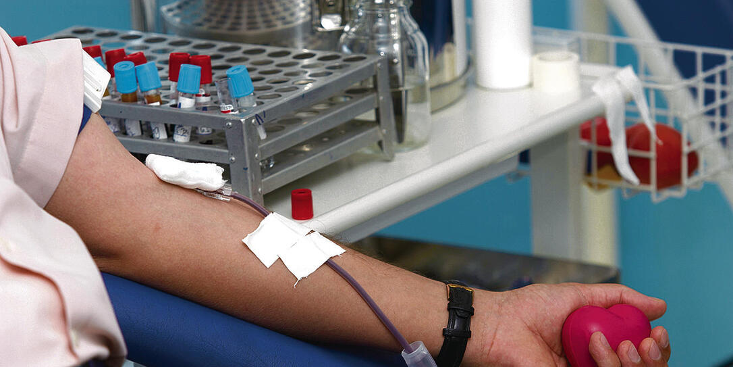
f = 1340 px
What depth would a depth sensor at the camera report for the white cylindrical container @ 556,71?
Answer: about 130.8 cm
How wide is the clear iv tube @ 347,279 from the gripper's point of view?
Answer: about 0.4 cm
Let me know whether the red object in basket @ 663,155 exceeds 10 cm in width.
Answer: no
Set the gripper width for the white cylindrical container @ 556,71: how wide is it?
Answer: about 4.7 cm
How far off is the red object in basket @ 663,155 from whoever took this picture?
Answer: about 135.5 cm
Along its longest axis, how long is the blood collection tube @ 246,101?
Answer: about 8.4 cm
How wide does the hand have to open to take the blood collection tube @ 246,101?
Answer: about 1.7 cm
